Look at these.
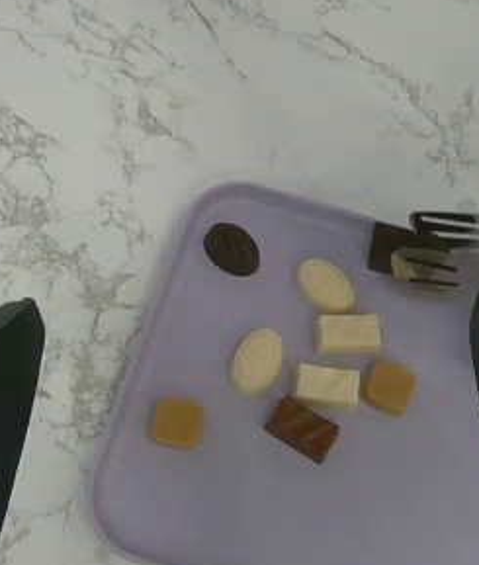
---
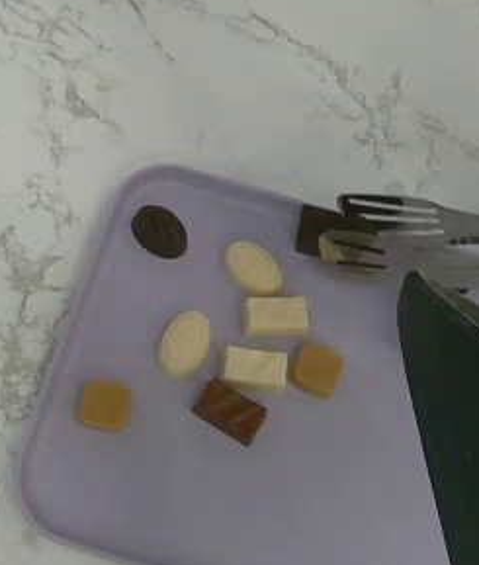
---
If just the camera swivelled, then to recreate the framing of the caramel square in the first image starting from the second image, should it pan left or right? left
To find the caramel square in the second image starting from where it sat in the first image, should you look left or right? left
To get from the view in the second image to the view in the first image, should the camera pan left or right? left
